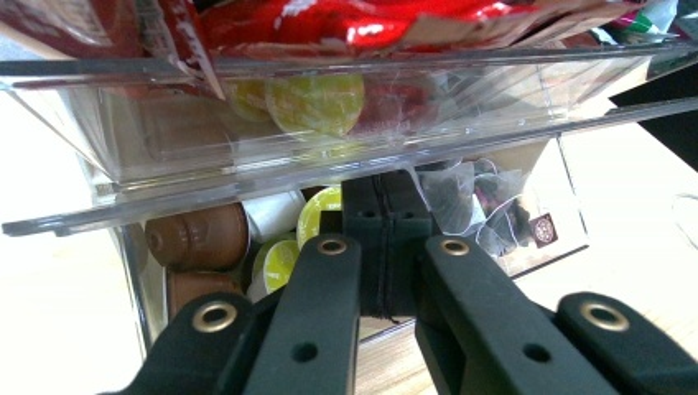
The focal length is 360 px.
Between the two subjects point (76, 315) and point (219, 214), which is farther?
point (76, 315)

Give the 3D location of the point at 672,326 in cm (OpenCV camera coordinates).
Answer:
(28.0, 11.2, 30.7)

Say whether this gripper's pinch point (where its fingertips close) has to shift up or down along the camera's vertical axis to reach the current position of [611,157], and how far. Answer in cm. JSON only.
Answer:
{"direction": "up", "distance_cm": 5.2}

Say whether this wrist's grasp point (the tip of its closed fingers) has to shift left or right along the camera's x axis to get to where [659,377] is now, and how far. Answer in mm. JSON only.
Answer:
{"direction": "right", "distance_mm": 31}

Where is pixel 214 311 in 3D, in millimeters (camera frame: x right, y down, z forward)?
(-24, 20, 63)

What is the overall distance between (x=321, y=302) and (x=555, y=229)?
0.778ft

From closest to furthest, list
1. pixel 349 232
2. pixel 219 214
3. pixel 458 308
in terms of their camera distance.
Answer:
pixel 458 308 < pixel 349 232 < pixel 219 214

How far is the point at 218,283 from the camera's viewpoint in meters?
0.158

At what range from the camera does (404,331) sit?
24.9 centimetres

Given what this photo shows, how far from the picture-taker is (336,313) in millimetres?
59

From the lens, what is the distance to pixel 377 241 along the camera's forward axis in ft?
0.284

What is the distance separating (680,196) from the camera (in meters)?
0.423

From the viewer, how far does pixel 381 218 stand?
87mm

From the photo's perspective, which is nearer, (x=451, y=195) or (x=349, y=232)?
(x=349, y=232)

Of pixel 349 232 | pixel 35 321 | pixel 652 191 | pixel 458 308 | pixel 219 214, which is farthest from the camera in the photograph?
pixel 652 191

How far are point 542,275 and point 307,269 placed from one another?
0.298m

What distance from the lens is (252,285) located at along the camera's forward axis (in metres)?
0.174

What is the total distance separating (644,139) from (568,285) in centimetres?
31.6

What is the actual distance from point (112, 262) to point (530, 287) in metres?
0.314

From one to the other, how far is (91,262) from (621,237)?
1.505 ft

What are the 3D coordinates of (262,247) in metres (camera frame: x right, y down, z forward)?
(-0.045, 0.026, 0.184)

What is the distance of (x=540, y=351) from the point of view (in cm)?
5.2

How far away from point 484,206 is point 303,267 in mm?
195

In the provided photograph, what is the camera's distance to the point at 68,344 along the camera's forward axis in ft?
0.657

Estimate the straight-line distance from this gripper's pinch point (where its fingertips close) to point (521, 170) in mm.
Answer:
180

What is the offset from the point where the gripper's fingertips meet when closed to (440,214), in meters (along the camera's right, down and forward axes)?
(0.046, 0.008, 0.107)

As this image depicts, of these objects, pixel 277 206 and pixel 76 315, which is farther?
pixel 76 315
